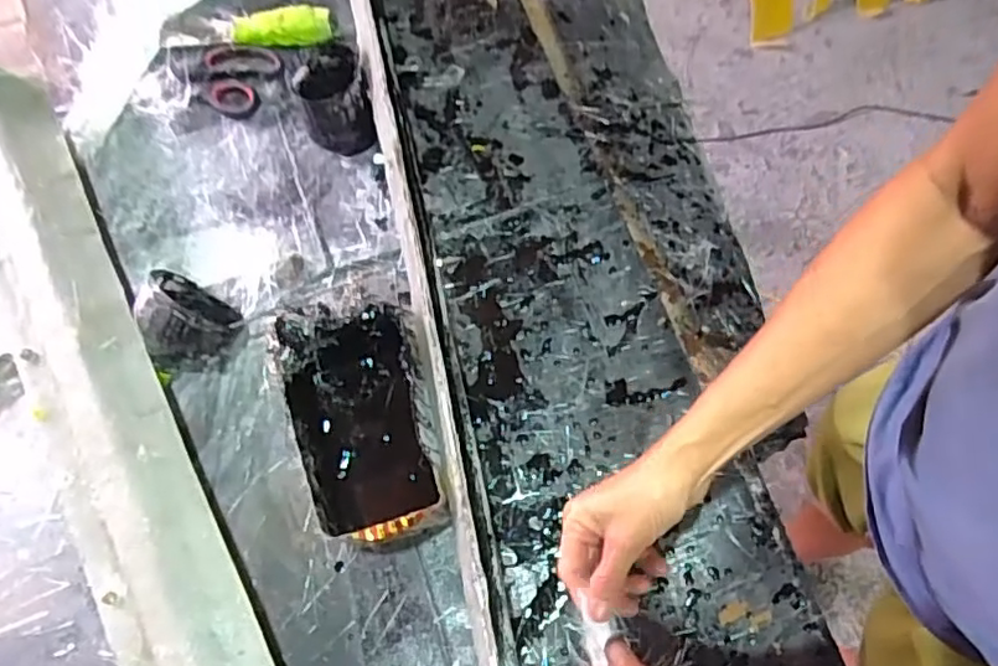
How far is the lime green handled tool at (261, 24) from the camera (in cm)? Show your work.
Edge pixels: (169, 36), (337, 26)
Actual size parallel to the image plane: about 17.8 cm
Size in pixels = sqrt((337 - 169)^2 + (36 - 26)^2) = 168 px
Focal length: about 710 px
Distance = focal length * actual size / size in pixels = 710 * 17.8 / 168 = 75.2 cm
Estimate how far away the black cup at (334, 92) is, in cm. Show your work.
Edge pixels: (316, 49), (352, 157)
Actual size parallel to the image plane: about 11.2 cm
Size in pixels = sqrt((352 - 316)^2 + (157 - 49)^2) = 114 px
Distance = focal length * actual size / size in pixels = 710 * 11.2 / 114 = 69.8 cm
